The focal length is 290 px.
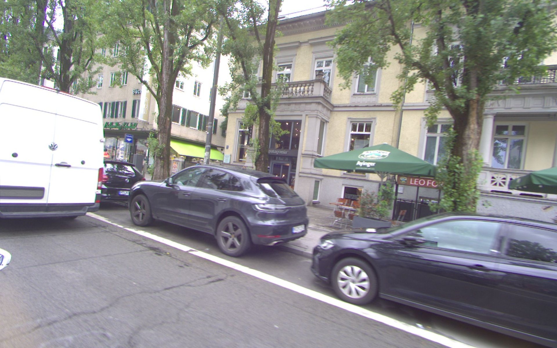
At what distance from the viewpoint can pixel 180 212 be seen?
5.99m

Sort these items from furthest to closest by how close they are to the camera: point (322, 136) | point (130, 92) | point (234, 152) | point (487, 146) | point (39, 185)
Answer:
point (130, 92) > point (234, 152) > point (322, 136) > point (487, 146) > point (39, 185)

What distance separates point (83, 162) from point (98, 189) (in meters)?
0.64

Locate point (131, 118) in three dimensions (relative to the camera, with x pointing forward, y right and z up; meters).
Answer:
(27.20, -14.10, 5.83)

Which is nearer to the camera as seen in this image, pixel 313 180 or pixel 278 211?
pixel 278 211

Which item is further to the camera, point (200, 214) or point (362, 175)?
point (362, 175)

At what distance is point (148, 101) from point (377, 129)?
66.1 feet

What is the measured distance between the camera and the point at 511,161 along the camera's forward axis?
12.4 m

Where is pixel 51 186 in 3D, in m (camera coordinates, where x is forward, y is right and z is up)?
(5.13, -4.10, -0.07)

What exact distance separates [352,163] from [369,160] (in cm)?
53

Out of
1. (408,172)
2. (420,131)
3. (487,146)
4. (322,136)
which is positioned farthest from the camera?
(322,136)

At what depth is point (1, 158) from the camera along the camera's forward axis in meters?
4.58

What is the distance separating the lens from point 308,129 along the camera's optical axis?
1546 cm

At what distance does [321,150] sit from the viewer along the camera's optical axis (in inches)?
659

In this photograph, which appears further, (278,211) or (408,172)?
(408,172)

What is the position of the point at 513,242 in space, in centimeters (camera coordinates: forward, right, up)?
(318, 260, -65)

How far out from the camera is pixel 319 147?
1685 centimetres

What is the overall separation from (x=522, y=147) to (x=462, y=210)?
773 cm

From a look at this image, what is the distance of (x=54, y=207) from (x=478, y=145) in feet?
31.6

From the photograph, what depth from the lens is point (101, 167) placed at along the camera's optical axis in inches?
230

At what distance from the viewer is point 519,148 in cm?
1228

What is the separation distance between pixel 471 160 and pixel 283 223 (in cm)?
553

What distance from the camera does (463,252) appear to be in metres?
3.38
